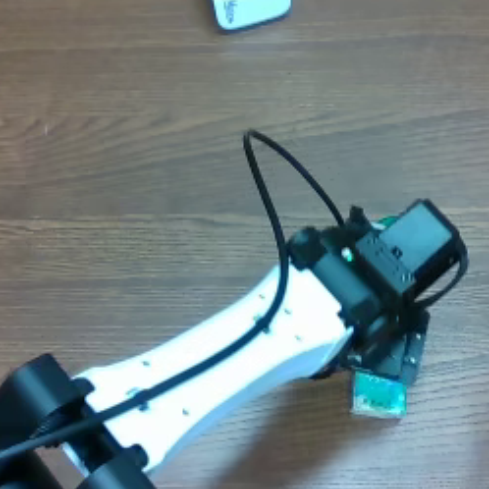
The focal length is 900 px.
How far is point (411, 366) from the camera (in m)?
0.759
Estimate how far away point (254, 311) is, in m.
0.525
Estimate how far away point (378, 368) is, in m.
0.741
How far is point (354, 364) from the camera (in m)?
0.744
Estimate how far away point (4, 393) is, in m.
0.439
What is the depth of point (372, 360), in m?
0.743
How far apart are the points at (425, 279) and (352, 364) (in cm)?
12.2
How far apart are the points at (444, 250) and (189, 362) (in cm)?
24.8
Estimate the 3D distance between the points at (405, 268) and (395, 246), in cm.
1.7
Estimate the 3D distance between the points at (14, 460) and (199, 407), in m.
0.102
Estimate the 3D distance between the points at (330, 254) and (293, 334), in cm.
7.3
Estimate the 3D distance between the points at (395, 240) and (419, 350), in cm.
15.8
